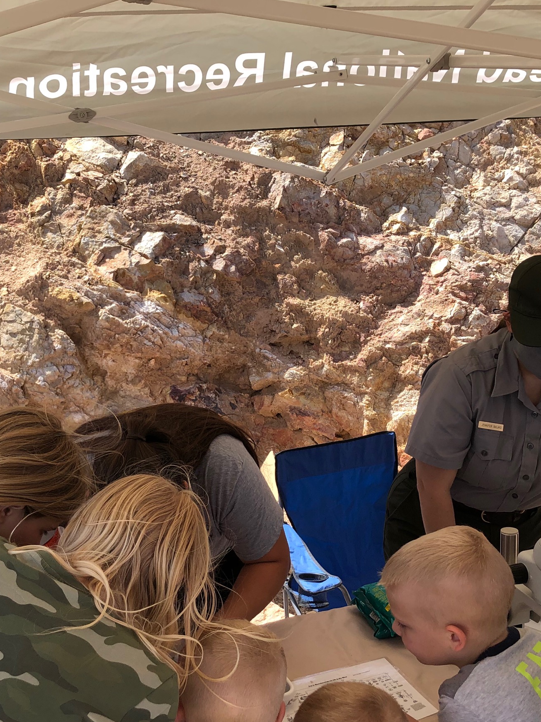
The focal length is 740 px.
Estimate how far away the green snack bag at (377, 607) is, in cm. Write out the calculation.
Endpoints: (366, 584), (381, 638)
Real size ≈ 13.8 cm
Size in the image = √((381 - 366)² + (638 - 584)²) = 56 px
Distance = focal length × real size / size in the image = 740 × 13.8 / 56 = 182.4 cm
